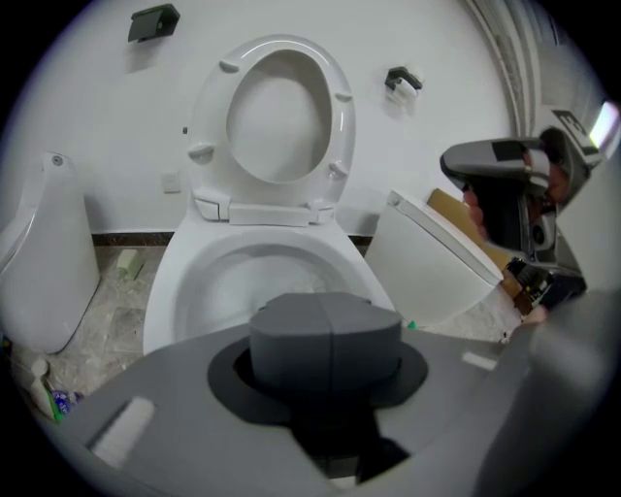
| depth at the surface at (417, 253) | 58.8 cm |
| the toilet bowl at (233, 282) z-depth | 31.4 cm |
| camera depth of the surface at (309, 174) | 28.6 cm |
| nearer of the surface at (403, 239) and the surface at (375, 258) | the surface at (403, 239) |
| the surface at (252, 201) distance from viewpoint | 28.7 cm |
